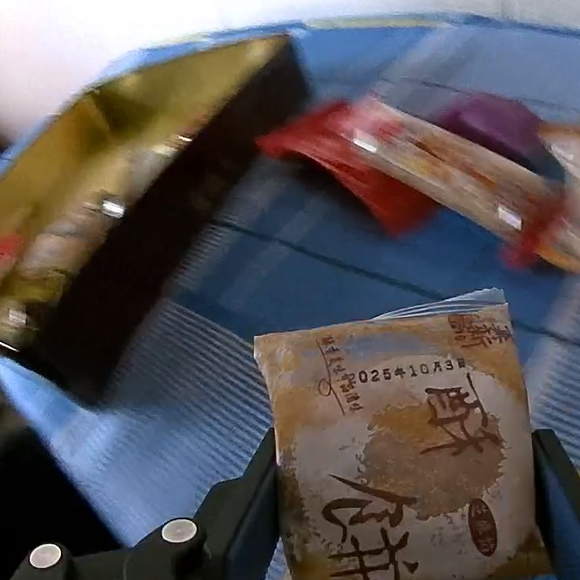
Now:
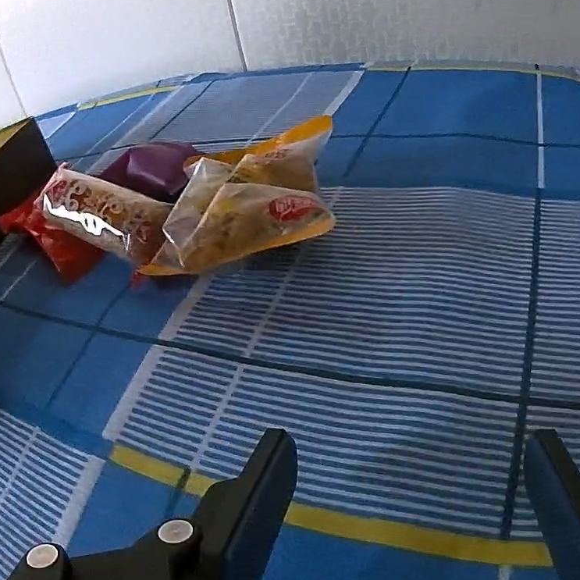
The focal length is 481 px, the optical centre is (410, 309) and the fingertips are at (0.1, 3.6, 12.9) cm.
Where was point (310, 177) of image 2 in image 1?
out of view
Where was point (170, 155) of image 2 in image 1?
[517, 117]
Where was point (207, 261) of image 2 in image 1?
out of view
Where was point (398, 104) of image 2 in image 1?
out of view
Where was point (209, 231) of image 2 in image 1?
out of view
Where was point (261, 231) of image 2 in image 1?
out of view
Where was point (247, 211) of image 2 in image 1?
out of view
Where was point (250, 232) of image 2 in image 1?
out of view
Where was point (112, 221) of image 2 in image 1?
[482, 186]
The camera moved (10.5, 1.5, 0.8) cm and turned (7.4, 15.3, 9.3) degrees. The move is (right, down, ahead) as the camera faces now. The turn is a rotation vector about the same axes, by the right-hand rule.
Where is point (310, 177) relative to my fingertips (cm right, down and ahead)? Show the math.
Match in image 1: out of view, so can't triangulate
Depth by eye ≈ 19.7 cm
Right of the camera ≈ -4.3 cm
Down from the camera ≈ -5.6 cm
Offset = (right, down, depth) − fingertips = (-4.3, -5.6, 19.7) − (0.1, 3.6, 12.9) = (-4.4, -9.2, 6.8) cm
Between the fingers? no
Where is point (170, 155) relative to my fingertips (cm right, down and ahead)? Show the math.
Match in image 1: (517, 117)
Lens distortion: too large to triangulate
Depth by eye ≈ 22.2 cm
Right of the camera ≈ -12.7 cm
Down from the camera ≈ -8.1 cm
Offset = (right, down, depth) − fingertips = (-12.7, -8.1, 22.2) − (0.1, 3.6, 12.9) = (-12.8, -11.7, 9.3) cm
Between the fingers? no
